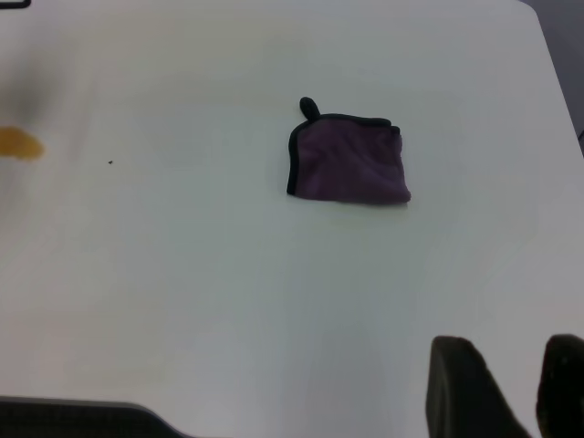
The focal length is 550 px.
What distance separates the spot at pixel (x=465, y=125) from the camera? Roughly 648 millimeters.
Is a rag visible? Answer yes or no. Yes.
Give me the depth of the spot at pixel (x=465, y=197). Roughly 591 millimeters.
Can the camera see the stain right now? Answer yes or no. Yes.
